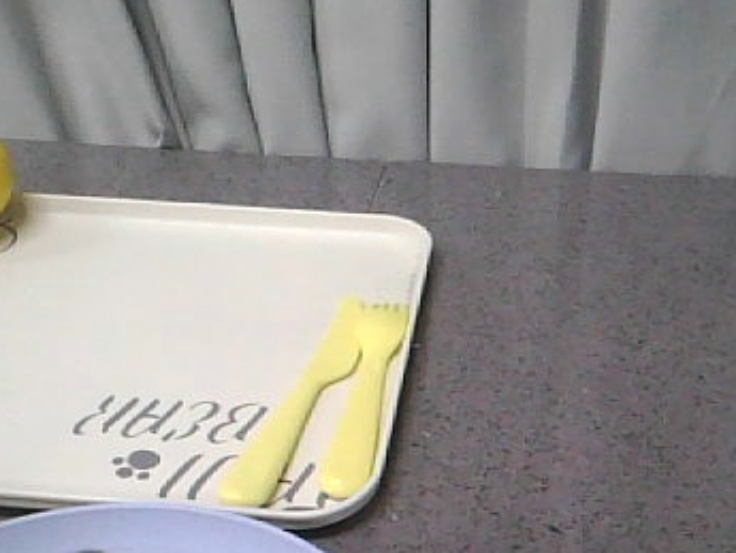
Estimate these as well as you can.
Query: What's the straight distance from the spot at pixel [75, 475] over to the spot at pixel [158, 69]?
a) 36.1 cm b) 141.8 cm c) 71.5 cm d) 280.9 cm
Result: a)
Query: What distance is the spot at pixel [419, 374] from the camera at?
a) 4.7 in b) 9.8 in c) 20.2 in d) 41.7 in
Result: c)
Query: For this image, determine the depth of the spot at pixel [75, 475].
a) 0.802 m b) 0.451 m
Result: b)
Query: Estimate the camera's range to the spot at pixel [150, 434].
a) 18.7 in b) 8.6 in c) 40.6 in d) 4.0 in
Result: a)
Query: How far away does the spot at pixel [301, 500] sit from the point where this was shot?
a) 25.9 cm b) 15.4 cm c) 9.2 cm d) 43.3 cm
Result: d)
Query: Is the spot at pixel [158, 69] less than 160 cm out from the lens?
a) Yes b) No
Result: a)
